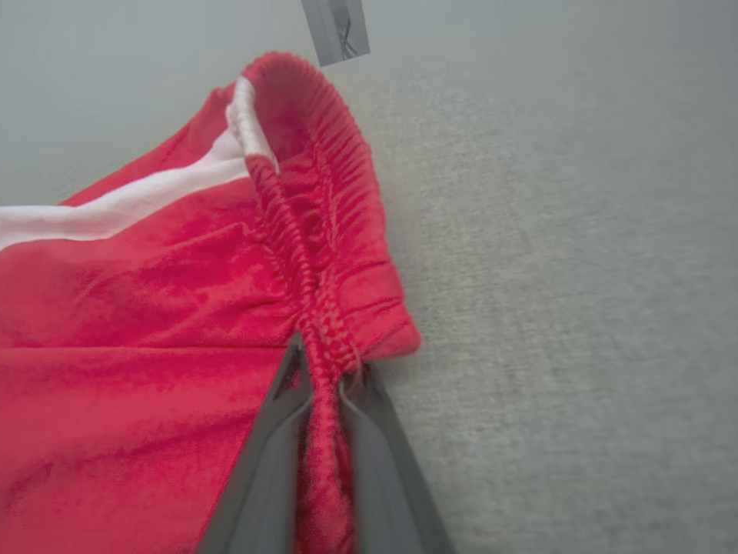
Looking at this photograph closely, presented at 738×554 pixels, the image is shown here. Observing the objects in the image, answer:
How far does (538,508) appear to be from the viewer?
0.071 metres

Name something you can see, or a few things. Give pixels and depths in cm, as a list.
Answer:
- elastic waistband (323, 178): 11.4 cm

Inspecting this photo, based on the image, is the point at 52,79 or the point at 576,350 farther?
the point at 52,79

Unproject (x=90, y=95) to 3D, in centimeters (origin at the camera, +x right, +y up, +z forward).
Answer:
(-40.2, 26.5, 51.5)

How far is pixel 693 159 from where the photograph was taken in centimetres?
12.4

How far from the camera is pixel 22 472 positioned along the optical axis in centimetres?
8.0

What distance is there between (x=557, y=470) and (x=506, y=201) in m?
0.079

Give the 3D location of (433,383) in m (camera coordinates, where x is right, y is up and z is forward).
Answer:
(0.015, -0.025, 0.090)

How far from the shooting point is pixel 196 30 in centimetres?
48.3

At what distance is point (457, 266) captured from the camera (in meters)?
0.111

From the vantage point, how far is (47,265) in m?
0.120

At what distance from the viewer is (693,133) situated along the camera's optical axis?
5.20 inches

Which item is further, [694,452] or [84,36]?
[84,36]

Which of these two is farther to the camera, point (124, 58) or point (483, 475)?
point (124, 58)

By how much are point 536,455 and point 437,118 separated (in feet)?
0.444

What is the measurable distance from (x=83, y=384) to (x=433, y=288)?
0.102 metres

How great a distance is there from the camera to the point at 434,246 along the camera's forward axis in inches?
4.63

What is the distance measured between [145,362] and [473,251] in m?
0.098
